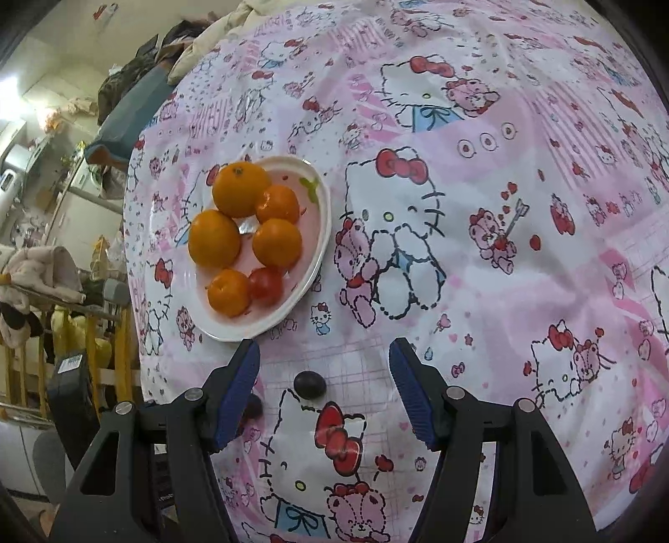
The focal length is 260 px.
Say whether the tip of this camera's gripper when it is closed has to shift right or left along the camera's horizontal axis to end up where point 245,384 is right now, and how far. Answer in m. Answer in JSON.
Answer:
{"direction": "left", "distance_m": 0.033}

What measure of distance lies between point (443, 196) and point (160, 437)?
21.0cm

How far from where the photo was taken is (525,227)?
0.437 feet

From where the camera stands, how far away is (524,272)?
0.441 feet

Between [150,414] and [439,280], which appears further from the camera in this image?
[439,280]

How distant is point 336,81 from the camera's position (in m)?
0.266

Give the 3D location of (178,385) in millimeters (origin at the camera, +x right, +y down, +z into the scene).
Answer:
(-175, 128, 254)

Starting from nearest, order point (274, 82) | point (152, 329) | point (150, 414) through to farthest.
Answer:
point (150, 414) → point (152, 329) → point (274, 82)

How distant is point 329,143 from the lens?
242mm

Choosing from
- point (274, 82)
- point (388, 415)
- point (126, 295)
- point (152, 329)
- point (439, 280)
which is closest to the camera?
point (388, 415)

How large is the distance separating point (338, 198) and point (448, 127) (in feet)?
0.394

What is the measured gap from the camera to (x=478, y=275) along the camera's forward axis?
15.4 centimetres

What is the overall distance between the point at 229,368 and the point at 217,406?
0.89 inches

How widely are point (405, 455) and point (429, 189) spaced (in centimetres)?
18.4

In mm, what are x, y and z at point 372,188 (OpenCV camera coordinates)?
(38, -70, 190)

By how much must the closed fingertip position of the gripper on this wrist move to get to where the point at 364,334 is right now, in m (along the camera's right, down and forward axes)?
(0.027, 0.003, 0.048)

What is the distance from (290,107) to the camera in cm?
29.6

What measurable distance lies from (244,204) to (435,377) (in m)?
0.224

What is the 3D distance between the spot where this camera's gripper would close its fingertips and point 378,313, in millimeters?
59

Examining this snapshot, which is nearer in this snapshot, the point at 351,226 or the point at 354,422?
the point at 354,422

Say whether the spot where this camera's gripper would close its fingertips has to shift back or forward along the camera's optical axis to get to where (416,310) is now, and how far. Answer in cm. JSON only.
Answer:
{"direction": "forward", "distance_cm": 3.6}

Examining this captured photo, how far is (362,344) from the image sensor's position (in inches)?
6.96

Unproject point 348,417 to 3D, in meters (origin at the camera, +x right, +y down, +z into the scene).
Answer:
(0.017, 0.099, 0.163)

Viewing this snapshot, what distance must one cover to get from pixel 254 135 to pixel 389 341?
29.8 centimetres

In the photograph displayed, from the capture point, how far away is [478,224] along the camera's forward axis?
15.8cm

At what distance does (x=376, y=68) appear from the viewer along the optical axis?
0.237 metres

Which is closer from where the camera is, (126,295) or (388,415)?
(388,415)
